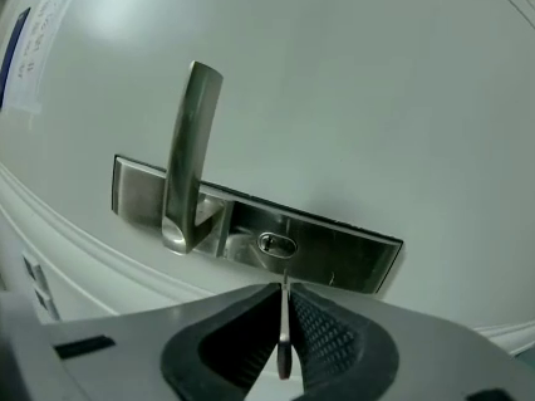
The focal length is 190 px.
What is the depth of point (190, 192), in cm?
11.7
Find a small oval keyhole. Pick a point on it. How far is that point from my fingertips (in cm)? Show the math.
Where the fingertips would meet: pixel (277, 282), depth ≈ 10.7 cm
Small oval keyhole: pixel (279, 247), depth ≈ 17.8 cm
Forward = object depth − fingertip depth = 17.8 − 10.7 = 7.1 cm
Right of the fingertips ≈ -0.2 cm
Down from the fingertips ≈ -0.1 cm
Distance = √(forward² + right² + down²) = √(7.1² + (-0.2)² + (-0.1)²) = 7.1 cm
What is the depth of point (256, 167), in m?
0.17
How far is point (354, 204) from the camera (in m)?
0.18
